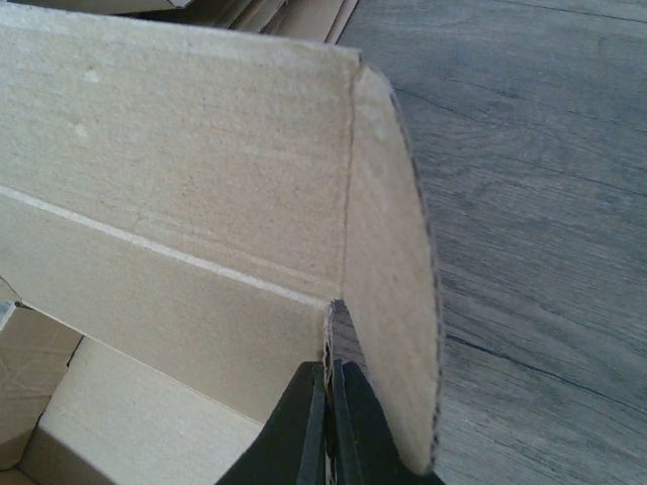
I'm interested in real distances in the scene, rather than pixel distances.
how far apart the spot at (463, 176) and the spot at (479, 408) approx. 0.129 m
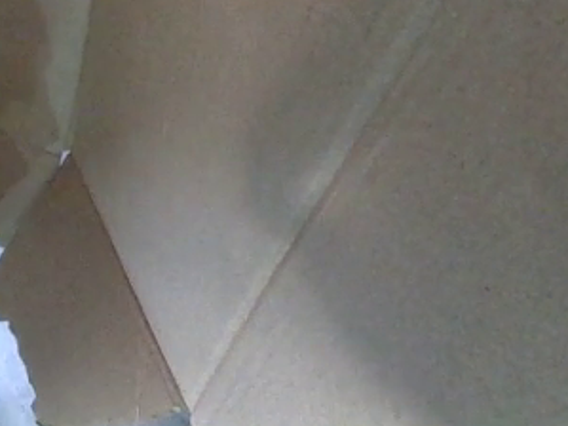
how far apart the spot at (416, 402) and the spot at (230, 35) approx. 0.075 m
